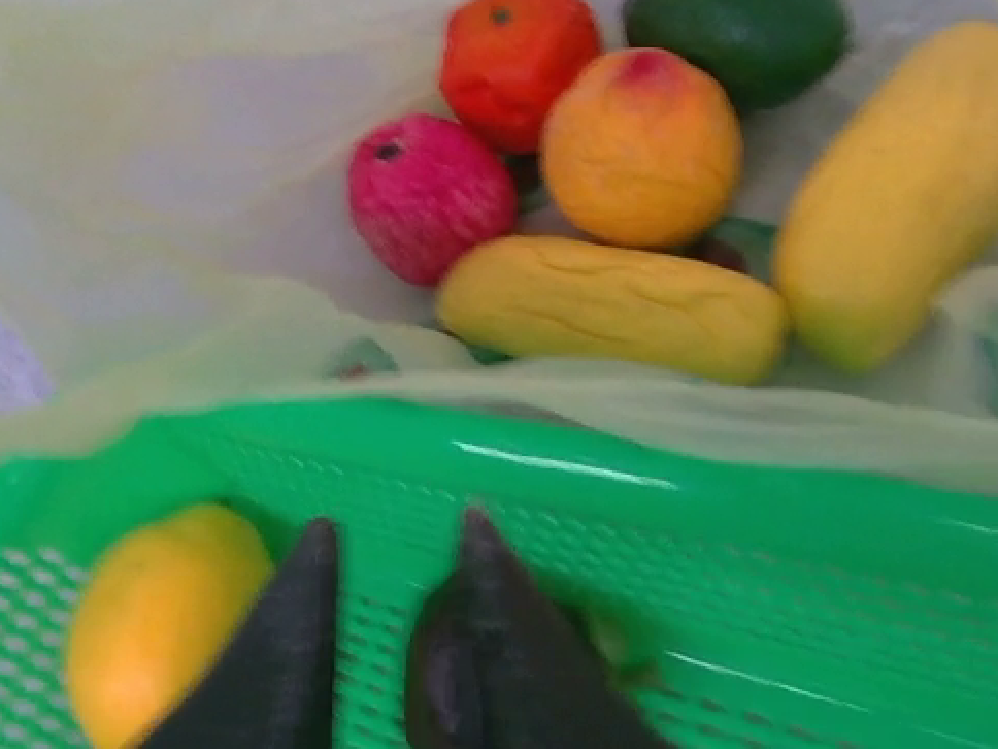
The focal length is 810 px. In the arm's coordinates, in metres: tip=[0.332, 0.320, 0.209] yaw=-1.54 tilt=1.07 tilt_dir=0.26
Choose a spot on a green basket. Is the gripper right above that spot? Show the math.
Green basket: pixel (848, 576)
Going straight down, the gripper lands at: (648, 692)
Error right in the image ≈ 0.059 m
Error up in the image ≈ 0.016 m
Image right, in the arm's axes = (cos(yaw), sin(yaw)) = (cos(-1.54), sin(-1.54)) = (0.031, -1.000)
Image up, in the arm's axes = (-sin(yaw), cos(yaw)) = (1.000, 0.031)
Move = error right × image right + error up × image up = 0.059 × (0.031, -1.000) + 0.016 × (1.000, 0.031) = (0.018, -0.059) m
New position = tip + move = (0.332, 0.320) + (0.018, -0.059) = (0.350, 0.261) m
Distance to move = √(0.018² + (-0.059)²) = 0.062 m
Lined up (within 0.02 m)? 0.062 ≥ 0.02, so no
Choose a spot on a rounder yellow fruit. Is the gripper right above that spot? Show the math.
Rounder yellow fruit: pixel (642, 137)
Going straight down, the gripper lands at: (648, 692)
Error right in the image ≈ 0.036 m
Error up in the image ≈ 0.156 m
Image right, in the arm's axes = (cos(yaw), sin(yaw)) = (cos(-1.54), sin(-1.54)) = (0.031, -1.000)
Image up, in the arm's axes = (-sin(yaw), cos(yaw)) = (1.000, 0.031)
Move = error right × image right + error up × image up = 0.036 × (0.031, -1.000) + 0.156 × (1.000, 0.031) = (0.157, -0.031) m
New position = tip + move = (0.332, 0.320) + (0.157, -0.031) = (0.489, 0.289) m
Distance to move = √(0.157² + (-0.031)²) = 0.160 m
Lined up (within 0.02 m)? 0.160 ≥ 0.02, so no
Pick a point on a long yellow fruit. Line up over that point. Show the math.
Long yellow fruit: pixel (912, 190)
Going straight down, the gripper lands at: (648, 692)
Error right in the image ≈ 0.106 m
Error up in the image ≈ 0.124 m
Image right, in the arm's axes = (cos(yaw), sin(yaw)) = (cos(-1.54), sin(-1.54)) = (0.031, -1.000)
Image up, in the arm's axes = (-sin(yaw), cos(yaw)) = (1.000, 0.031)
Move = error right × image right + error up × image up = 0.106 × (0.031, -1.000) + 0.124 × (1.000, 0.031) = (0.127, -0.102) m
New position = tip + move = (0.332, 0.320) + (0.127, -0.102) = (0.459, 0.218) m
Distance to move = √(0.127² + (-0.102)²) = 0.163 m
Lined up to begin with (within 0.02 m)? 0.163 ≥ 0.02, so no
